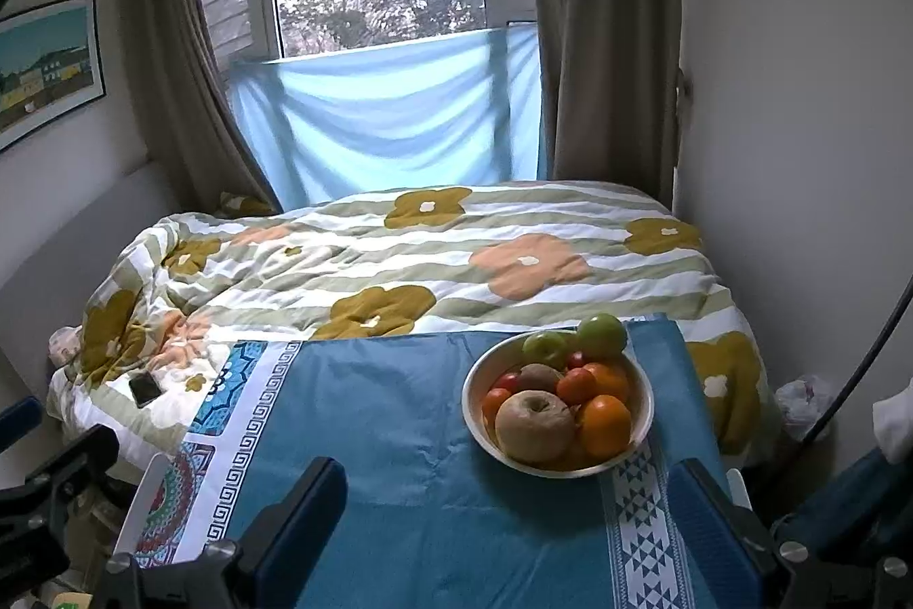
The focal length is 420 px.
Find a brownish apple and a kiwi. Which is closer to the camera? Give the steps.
Brownish apple: at (535, 424), depth: about 35.5 cm
Kiwi: at (537, 376), depth: about 41.6 cm
Depths: 35.5 < 41.6
Answer: brownish apple
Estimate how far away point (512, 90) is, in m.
1.402
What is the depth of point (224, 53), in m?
1.114
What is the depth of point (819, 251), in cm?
70.9
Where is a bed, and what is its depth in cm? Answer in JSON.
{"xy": [381, 264], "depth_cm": 105.3}
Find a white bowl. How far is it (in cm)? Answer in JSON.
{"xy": [630, 441], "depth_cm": 38.5}
